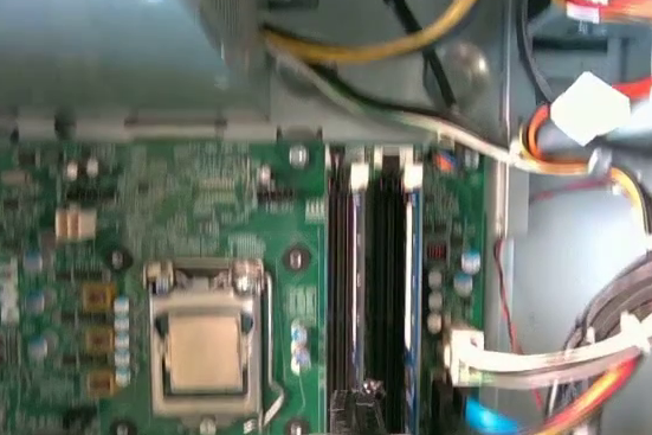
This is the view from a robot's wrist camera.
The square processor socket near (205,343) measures 31 millimetres across.
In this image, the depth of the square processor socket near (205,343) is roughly 196 millimetres.
